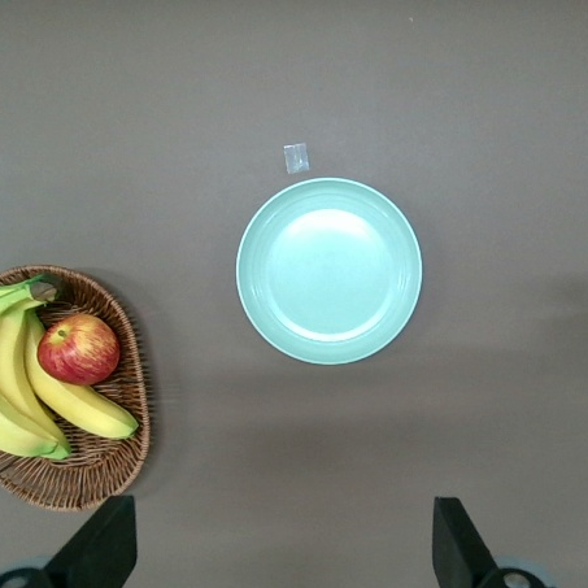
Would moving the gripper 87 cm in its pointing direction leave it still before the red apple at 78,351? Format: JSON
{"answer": false}
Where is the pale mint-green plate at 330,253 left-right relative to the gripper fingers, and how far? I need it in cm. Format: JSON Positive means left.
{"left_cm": -2.3}
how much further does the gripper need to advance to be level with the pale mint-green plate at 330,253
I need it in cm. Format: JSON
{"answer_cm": 39.8}
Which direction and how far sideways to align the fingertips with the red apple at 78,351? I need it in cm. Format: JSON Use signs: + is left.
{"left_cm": 23.7}
